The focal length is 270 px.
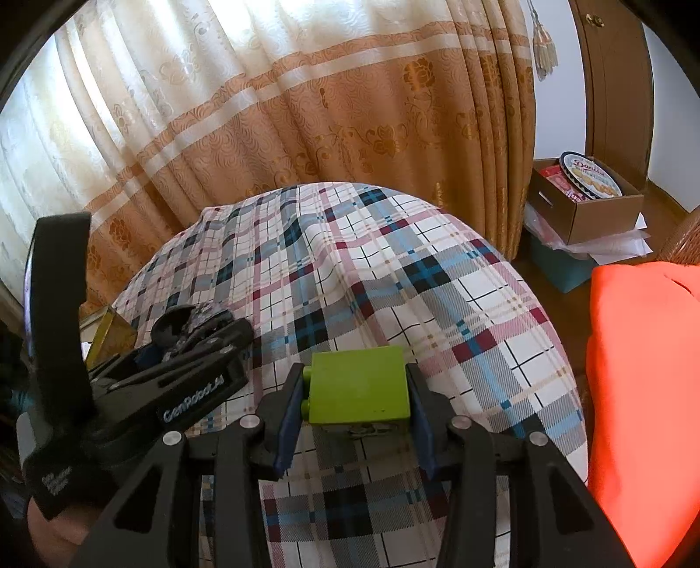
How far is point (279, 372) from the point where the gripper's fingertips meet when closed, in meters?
0.050

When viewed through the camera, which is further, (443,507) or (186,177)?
(186,177)

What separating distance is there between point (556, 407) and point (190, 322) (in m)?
0.221

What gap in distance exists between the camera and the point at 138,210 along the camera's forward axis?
1.453 ft

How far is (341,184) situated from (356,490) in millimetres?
266

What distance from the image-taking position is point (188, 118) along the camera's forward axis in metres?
0.337

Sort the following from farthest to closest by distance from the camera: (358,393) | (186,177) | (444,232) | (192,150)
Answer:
(186,177) → (192,150) → (444,232) → (358,393)

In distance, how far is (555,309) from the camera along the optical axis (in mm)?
696

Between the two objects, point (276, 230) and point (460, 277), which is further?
point (276, 230)

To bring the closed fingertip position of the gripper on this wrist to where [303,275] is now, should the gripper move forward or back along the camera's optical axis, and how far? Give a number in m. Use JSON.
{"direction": "forward", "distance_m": 0.067}

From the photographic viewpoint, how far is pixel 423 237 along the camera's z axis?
173 millimetres

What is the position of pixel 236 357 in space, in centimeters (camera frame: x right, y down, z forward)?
(-5.4, 2.6, 11.6)

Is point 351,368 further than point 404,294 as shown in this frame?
No

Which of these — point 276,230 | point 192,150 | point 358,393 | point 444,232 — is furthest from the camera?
point 192,150

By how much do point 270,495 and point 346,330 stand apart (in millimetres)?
101

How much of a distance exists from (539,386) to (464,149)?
0.580 metres

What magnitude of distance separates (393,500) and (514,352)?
0.274 feet

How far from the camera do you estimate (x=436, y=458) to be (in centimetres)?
6.3

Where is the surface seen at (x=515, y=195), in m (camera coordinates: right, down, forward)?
(0.435, -0.284, 0.585)

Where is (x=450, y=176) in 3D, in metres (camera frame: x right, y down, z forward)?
(0.251, -0.322, 0.610)

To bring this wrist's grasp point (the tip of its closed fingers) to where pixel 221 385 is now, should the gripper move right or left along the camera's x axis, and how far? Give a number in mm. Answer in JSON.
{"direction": "left", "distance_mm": 61}

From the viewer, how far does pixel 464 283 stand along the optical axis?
0.139 meters

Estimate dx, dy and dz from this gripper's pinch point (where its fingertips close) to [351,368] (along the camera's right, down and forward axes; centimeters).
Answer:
(-0.2, -1.0, -2.6)

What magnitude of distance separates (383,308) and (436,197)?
623 millimetres

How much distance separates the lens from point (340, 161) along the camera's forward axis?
0.490 m

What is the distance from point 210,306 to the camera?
0.560ft

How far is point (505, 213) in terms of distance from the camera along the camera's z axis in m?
0.621
